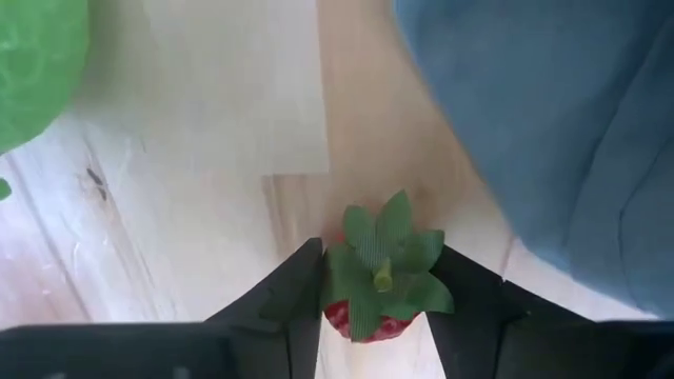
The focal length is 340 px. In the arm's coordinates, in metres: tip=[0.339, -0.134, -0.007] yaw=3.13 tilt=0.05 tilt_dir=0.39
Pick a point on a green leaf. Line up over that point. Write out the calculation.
Green leaf: pixel (359, 221)
Where the gripper would land: (371, 250)
Gap right in the picture ≈ -0.004 m
Gap up in the picture ≈ 0.016 m
Picture right, in the arm's axes = (cos(yaw), sin(yaw)) = (cos(3.13), sin(3.13)) = (-1.000, 0.012)
Picture up, in the arm's axes = (-sin(yaw), cos(yaw)) = (-0.012, -1.000)
Move = gap right × picture right + gap up × picture up = -0.004 × (-1.000, 0.012) + 0.016 × (-0.012, -1.000) = (0.004, -0.016) m
Target = tip + move = (0.339, -0.134) + (0.004, -0.016) = (0.343, -0.150) m
Distance to move = √(0.004² + (-0.016)²) = 0.016 m
Lined up before moving (within 0.02 m)? 0.016 < 0.02, so yes
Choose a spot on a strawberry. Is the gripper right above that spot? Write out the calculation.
Strawberry: pixel (382, 288)
Where the gripper would land: (371, 250)
Gap right in the picture ≈ 0.002 m
Gap up in the picture ≈ 0.004 m
Picture right, in the arm's axes = (cos(yaw), sin(yaw)) = (cos(3.13), sin(3.13)) = (-1.000, 0.012)
Picture up, in the arm's axes = (-sin(yaw), cos(yaw)) = (-0.012, -1.000)
Move = gap right × picture right + gap up × picture up = 0.002 × (-1.000, 0.012) + 0.004 × (-0.012, -1.000) = (-0.002, -0.004) m
Target = tip + move = (0.339, -0.134) + (-0.002, -0.004) = (0.337, -0.138) m
Distance to move = √((-0.002)² + (-0.004)²) = 0.004 m
Lined up (within 0.02 m)? 0.004 < 0.02, so yes
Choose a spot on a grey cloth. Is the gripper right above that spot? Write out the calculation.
Grey cloth: pixel (546, 70)
Where the gripper would land: (371, 250)
Gap right in the picture ≈ 0.039 m
Gap up in the picture ≈ 0.055 m
Picture right, in the arm's axes = (cos(yaw), sin(yaw)) = (cos(3.13), sin(3.13)) = (-1.000, 0.012)
Picture up, in the arm's axes = (-sin(yaw), cos(yaw)) = (-0.012, -1.000)
Move = gap right × picture right + gap up × picture up = 0.039 × (-1.000, 0.012) + 0.055 × (-0.012, -1.000) = (-0.040, -0.055) m
Target = tip + move = (0.339, -0.134) + (-0.040, -0.055) = (0.299, -0.189) m
Distance to move = √((-0.040)² + (-0.055)²) = 0.068 m
Lined up (within 0.02 m)? 0.068 ≥ 0.02, so no
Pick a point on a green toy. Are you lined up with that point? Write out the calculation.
Green toy: pixel (43, 24)
Where the gripper would land: (371, 250)
Gap right in the picture ≈ -0.065 m
Gap up in the picture ≈ 0.063 m
Picture right, in the arm's axes = (cos(yaw), sin(yaw)) = (cos(3.13), sin(3.13)) = (-1.000, 0.012)
Picture up, in the arm's axes = (-sin(yaw), cos(yaw)) = (-0.012, -1.000)
Move = gap right × picture right + gap up × picture up = -0.065 × (-1.000, 0.012) + 0.063 × (-0.012, -1.000) = (0.064, -0.064) m
Target = tip + move = (0.339, -0.134) + (0.064, -0.064) = (0.403, -0.198) m
Distance to move = √(0.064² + (-0.064)²) = 0.091 m
Lined up (within 0.02 m)? 0.091 ≥ 0.02, so no
